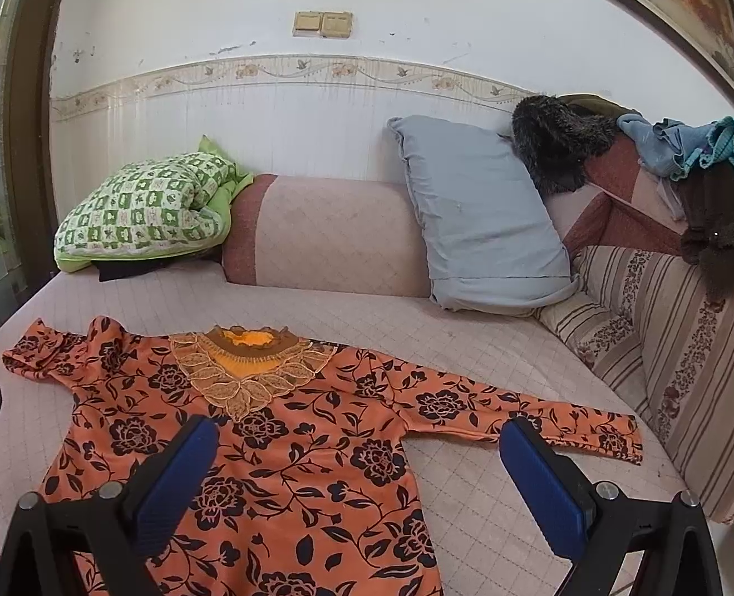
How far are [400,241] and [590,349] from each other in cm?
48.6

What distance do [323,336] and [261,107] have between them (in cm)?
73.0

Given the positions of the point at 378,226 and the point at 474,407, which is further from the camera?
the point at 378,226

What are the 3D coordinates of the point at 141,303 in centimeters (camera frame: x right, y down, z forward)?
(-47.2, 0.6, 60.6)

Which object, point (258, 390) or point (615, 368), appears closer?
point (258, 390)

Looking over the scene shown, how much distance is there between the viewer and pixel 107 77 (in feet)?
2.42

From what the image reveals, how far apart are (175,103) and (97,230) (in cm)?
51.9

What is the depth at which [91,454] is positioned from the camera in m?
0.28

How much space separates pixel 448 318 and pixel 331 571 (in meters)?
0.55

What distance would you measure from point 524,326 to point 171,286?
0.79 m

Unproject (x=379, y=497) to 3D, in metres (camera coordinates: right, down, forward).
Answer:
(0.015, 0.214, 0.325)

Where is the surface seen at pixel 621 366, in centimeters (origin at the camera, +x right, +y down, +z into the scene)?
(50.3, 12.7, 52.8)

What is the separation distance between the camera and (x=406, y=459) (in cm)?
37.5

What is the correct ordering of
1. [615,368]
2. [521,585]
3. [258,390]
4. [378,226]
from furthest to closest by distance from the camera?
[378,226]
[615,368]
[258,390]
[521,585]

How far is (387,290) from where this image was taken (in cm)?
79.9

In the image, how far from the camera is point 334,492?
0.32 meters

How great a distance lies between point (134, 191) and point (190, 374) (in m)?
0.45

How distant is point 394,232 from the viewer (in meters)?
0.78

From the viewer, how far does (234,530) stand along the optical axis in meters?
0.26

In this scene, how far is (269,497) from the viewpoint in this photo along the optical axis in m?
0.30

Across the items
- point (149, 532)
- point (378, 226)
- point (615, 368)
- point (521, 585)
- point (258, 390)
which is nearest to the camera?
point (149, 532)

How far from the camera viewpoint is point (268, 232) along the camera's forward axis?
2.472 ft

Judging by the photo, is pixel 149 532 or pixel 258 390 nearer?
pixel 149 532
